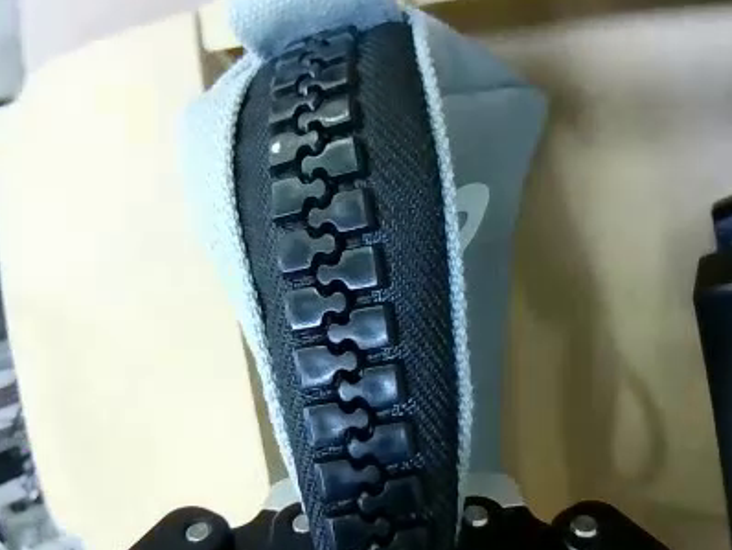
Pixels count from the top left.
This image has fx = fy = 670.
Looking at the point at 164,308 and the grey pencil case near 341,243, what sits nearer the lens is the grey pencil case near 341,243.
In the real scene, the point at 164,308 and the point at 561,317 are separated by 13.8cm, point to point.
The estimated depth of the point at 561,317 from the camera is 22.9cm.
